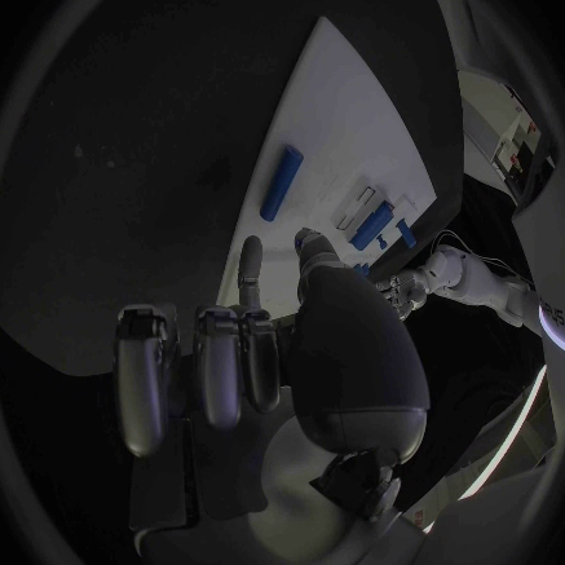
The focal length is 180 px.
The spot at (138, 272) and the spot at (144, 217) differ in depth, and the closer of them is the spot at (144, 217).
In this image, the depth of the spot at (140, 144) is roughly 7 centimetres.
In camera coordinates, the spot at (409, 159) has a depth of 16 centimetres.
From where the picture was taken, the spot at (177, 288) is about 18 centimetres away.
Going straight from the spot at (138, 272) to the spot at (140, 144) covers 11 centimetres.
